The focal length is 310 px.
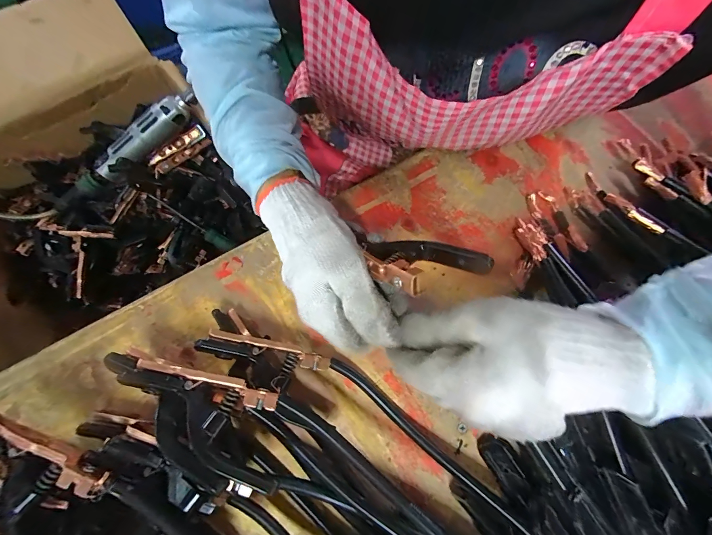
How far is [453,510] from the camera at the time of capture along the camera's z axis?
0.252 meters

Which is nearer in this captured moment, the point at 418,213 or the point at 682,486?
the point at 682,486

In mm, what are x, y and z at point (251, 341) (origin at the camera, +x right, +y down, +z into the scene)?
(-80, 57, 242)

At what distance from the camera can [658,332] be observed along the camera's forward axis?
14.7 centimetres

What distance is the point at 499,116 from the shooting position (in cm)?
22.9

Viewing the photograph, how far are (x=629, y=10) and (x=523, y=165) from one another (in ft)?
0.525

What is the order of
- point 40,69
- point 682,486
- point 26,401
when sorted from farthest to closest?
1. point 40,69
2. point 26,401
3. point 682,486

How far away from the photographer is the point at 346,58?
22.2 centimetres

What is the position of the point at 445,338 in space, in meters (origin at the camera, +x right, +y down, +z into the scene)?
(0.054, 0.043, 0.191)

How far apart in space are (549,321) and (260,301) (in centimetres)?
22.1

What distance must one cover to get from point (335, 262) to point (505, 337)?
10.3 cm

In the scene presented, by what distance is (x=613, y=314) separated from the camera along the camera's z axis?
0.547ft

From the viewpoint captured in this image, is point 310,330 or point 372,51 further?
point 310,330

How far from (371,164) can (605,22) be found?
243mm

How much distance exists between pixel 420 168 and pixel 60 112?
527 millimetres

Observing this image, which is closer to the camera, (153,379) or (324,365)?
(153,379)

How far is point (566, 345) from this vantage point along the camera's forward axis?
15.6 cm

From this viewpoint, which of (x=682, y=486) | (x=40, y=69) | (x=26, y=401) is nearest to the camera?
(x=682, y=486)

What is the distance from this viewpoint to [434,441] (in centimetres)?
26.1

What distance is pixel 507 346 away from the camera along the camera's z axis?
0.164 meters

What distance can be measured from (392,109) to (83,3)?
55.4 cm

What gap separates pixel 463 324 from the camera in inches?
7.22

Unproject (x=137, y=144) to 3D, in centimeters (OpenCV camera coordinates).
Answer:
(-29.9, -16.9, 43.2)
